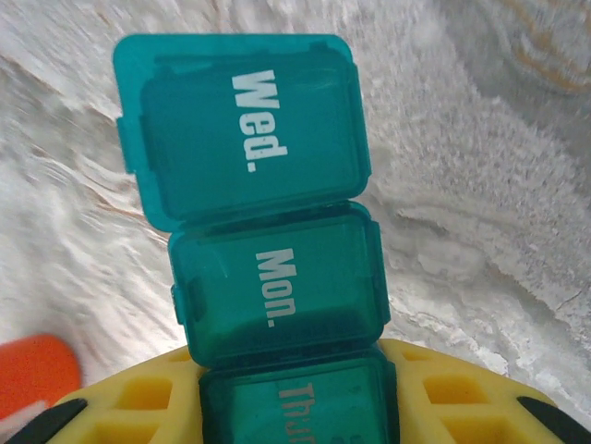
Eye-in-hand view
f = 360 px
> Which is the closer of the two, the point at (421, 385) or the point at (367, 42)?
the point at (421, 385)
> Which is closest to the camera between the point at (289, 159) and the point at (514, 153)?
the point at (289, 159)
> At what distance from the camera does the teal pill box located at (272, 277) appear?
6.7 cm
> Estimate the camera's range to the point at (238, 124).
6.3 cm
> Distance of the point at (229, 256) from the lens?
6.7 cm
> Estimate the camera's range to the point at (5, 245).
21.5 cm
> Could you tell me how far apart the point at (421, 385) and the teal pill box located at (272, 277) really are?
3.5 cm
